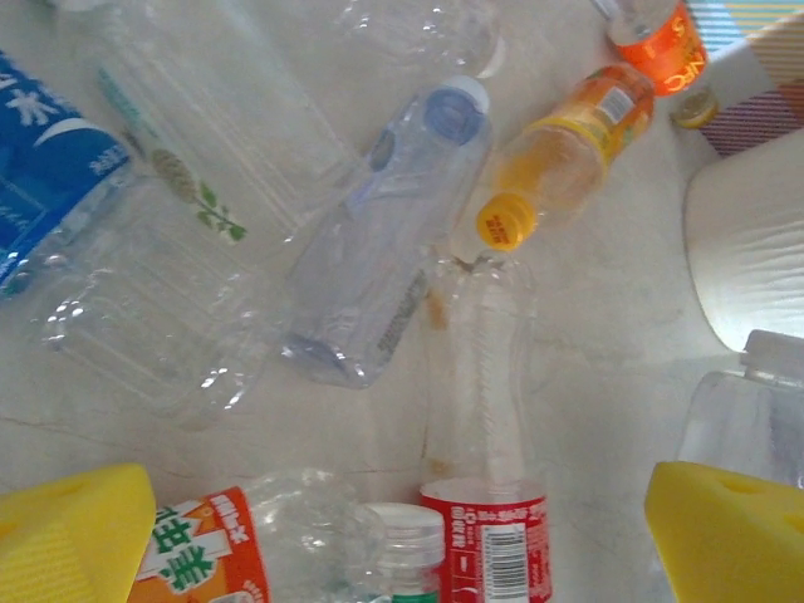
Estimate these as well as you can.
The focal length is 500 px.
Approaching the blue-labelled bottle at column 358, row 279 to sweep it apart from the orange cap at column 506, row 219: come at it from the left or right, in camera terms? right
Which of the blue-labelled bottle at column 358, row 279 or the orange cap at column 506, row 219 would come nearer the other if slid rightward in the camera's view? the blue-labelled bottle
